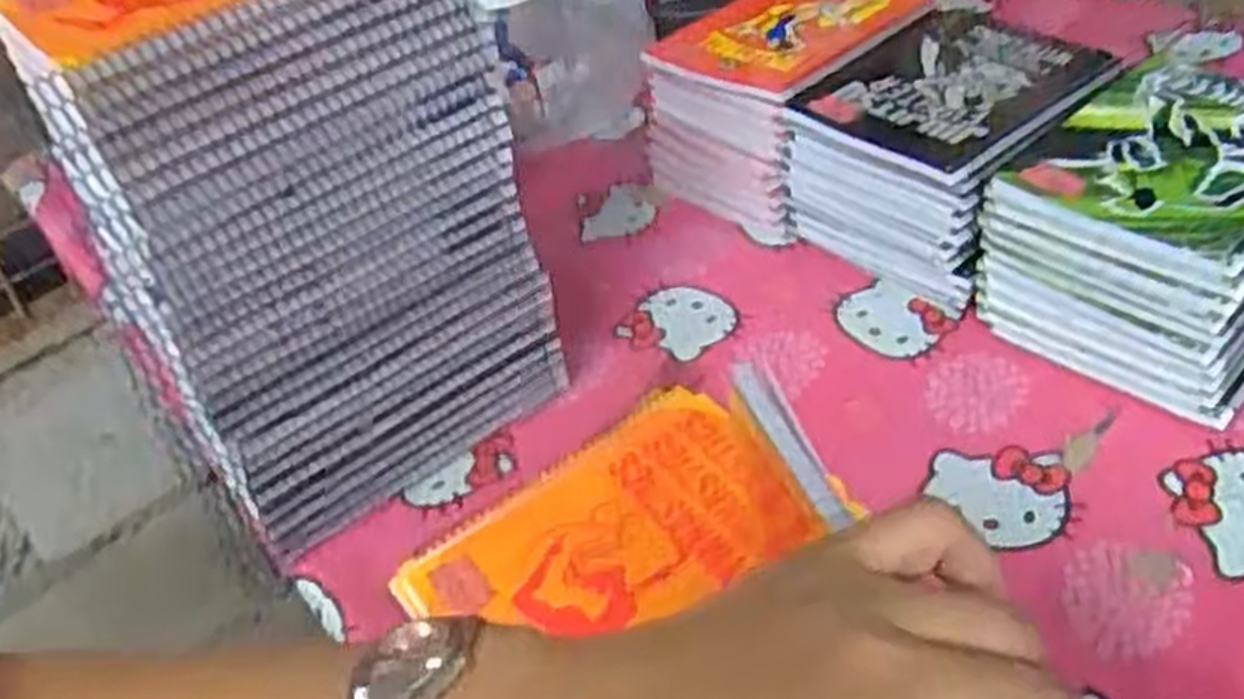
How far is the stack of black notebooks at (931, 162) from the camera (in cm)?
80.6
